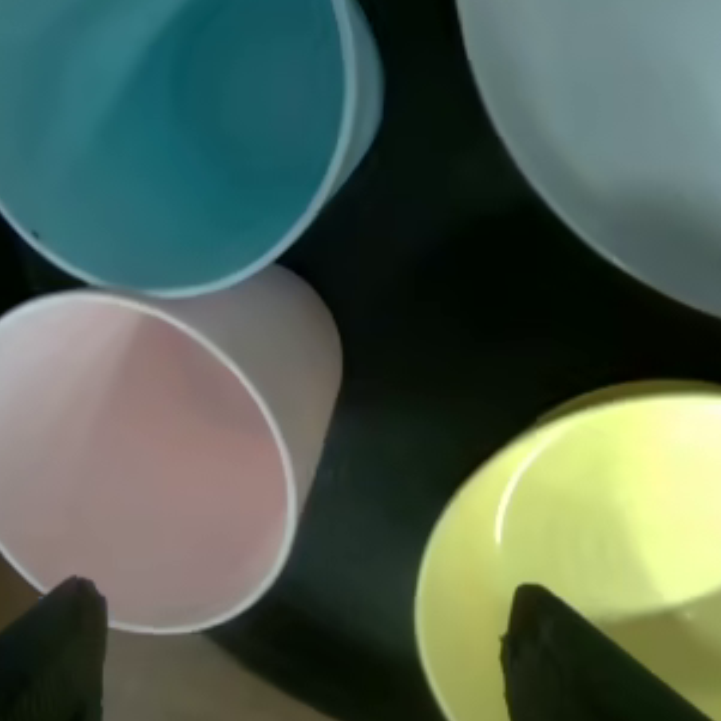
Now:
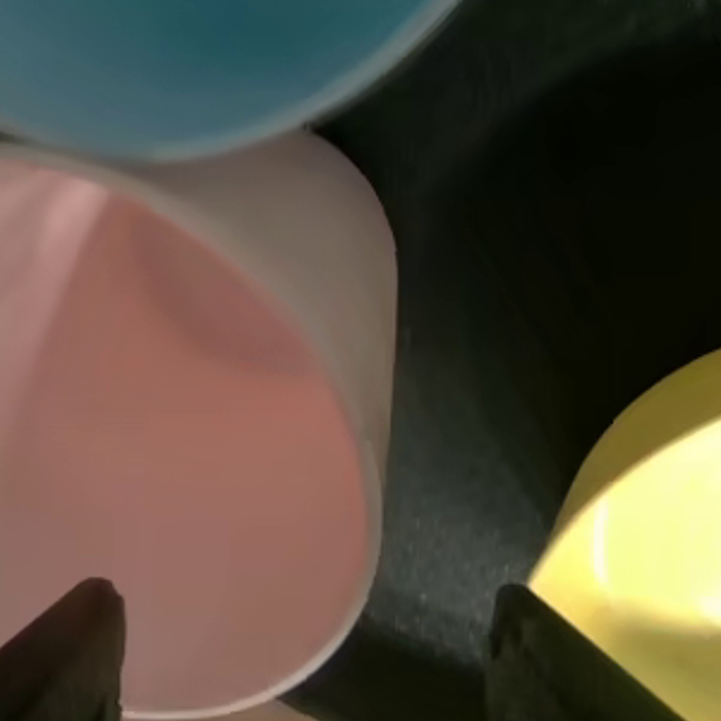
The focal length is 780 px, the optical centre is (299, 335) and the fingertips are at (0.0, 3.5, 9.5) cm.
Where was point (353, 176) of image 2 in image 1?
[313, 298]
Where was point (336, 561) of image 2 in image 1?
[263, 549]
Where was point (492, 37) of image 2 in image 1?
[392, 206]
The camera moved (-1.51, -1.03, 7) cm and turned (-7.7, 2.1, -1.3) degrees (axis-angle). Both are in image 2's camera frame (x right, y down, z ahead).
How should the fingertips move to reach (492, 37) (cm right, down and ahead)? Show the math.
Same point in image 1: (392, 206)
Lens distortion: small
With the camera's turn undone = (392, 206) rotated by (7.7, -2.1, 1.3) degrees = (370, 98)
Disparity in x = 370 − 492 = -122 px
Pixels from centre = 370 − 299 = 71 px
Depth = (focal length × move right − pixels from centre × move ahead) / disparity = (780 × (-1.51) − 71 × 7) / (-122) = (-1177.8 − 497) / (-122) = -1674.8 / (-122) = 13.7 cm
Right of the camera = (x − centre x) × depth / focal length = (492 − 299) × 13.7 / 780 = 3.4 cm
Down from the camera = (y − centre y) × depth / focal length = (37 − 335) × 13.7 / 780 = -5.2 cm
From the fingertips = (right, down, depth) − fingertips = (3.4, -5.2, 13.7) − (0.0, 3.5, 9.5) = (3.4, -8.7, 4.2) cm
Is that point where the fingertips would close? no
